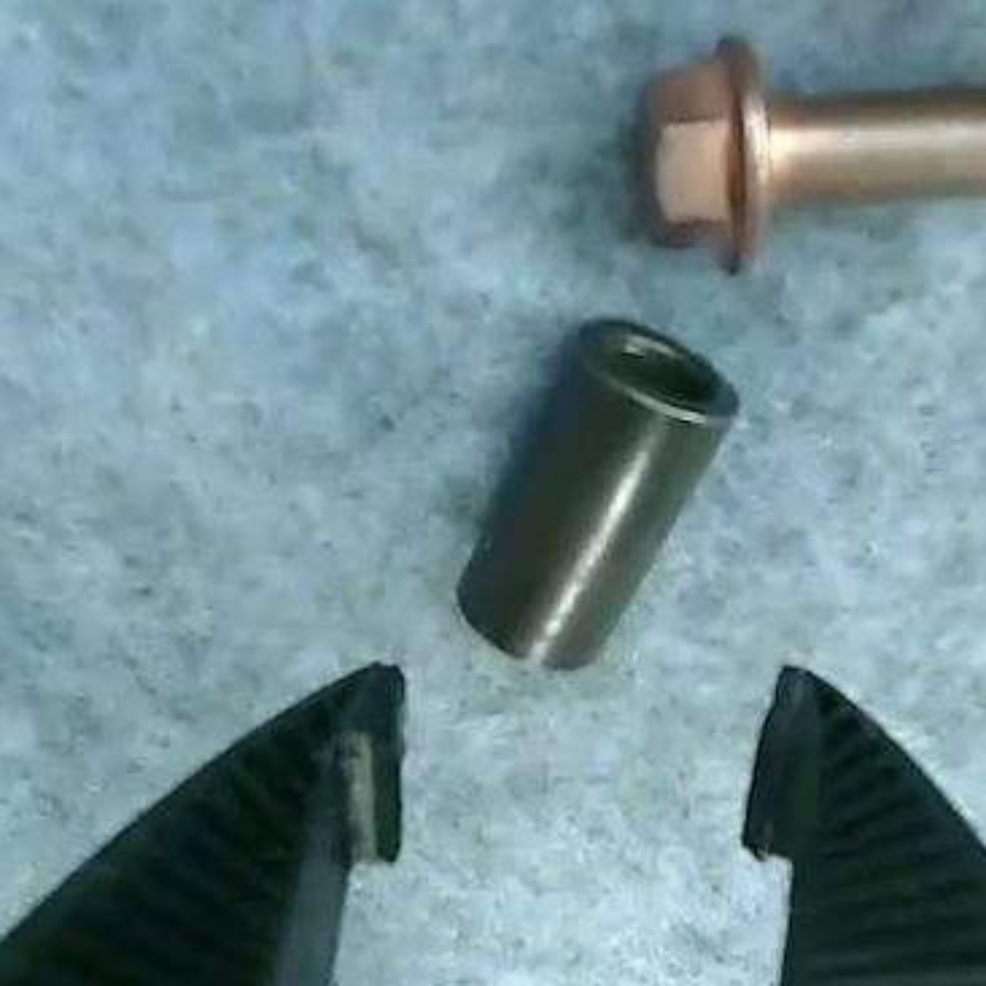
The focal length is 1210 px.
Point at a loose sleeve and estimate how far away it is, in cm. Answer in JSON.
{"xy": [599, 494], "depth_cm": 12.6}
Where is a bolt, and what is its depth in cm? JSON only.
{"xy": [957, 136], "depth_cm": 10.6}
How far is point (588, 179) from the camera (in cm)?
12.0
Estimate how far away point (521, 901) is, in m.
0.171
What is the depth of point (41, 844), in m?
0.170
